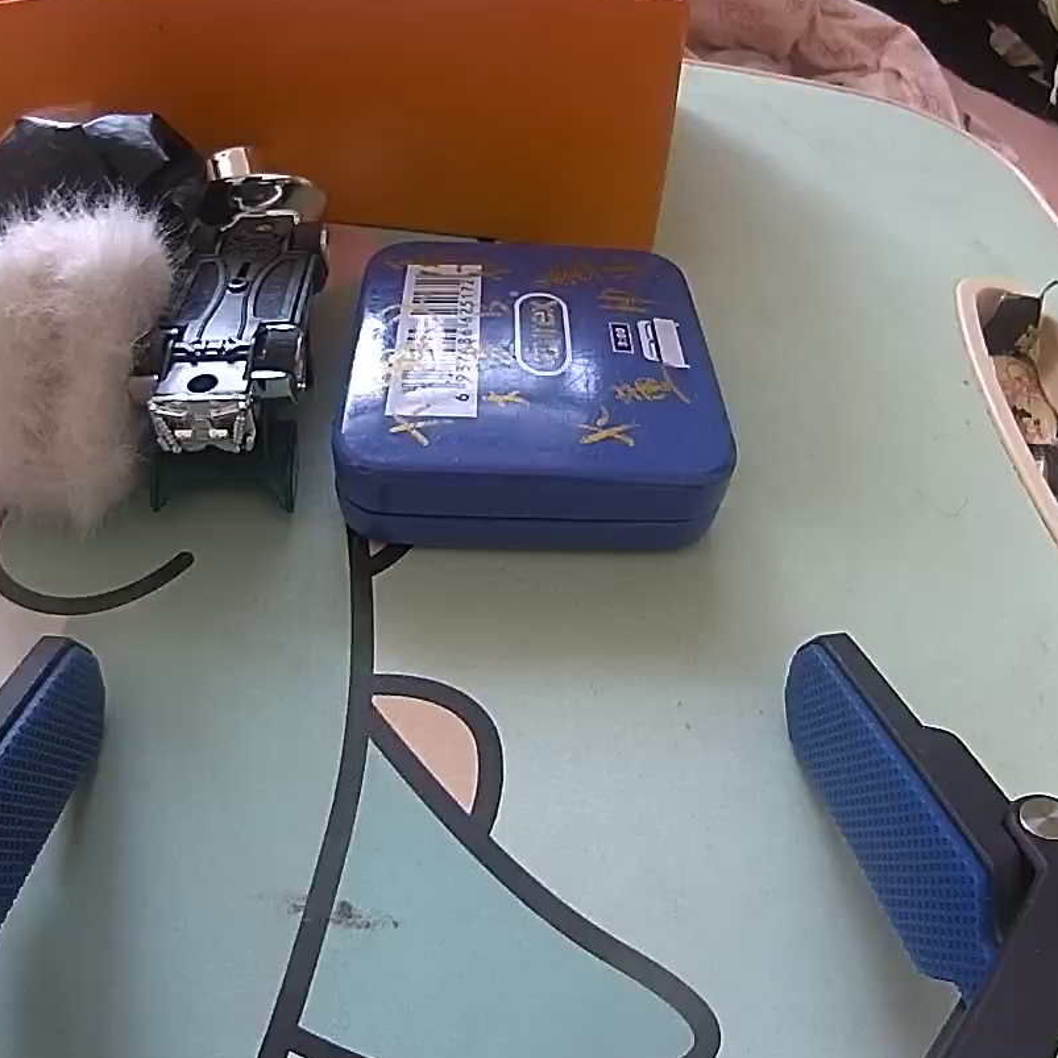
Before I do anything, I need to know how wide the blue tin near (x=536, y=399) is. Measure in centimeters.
6.3
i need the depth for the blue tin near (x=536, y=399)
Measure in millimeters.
132
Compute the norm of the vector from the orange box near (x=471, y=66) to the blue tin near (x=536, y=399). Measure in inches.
3.6
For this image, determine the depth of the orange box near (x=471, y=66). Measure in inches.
7.0
